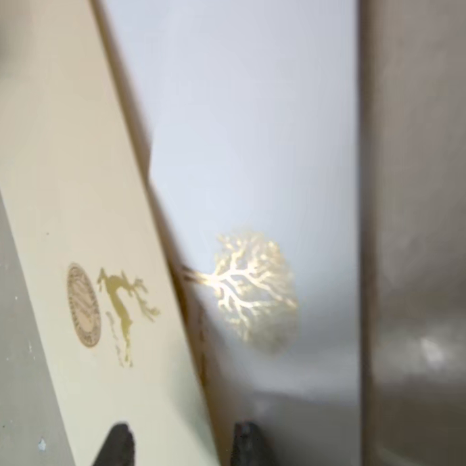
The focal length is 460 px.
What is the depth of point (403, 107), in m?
0.07
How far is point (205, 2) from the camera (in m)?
0.09
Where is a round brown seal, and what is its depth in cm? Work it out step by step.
Pixel: (86, 318)
Endpoints: (75, 264), (92, 346)
Size in the image = √((92 − 75)² + (346 − 264)²) = 84 px
True size ≈ 2.7 cm
Distance = focal length × true size ÷ size in the image = 460 × 2.7 ÷ 84 = 14.8 cm
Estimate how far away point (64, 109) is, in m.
0.14
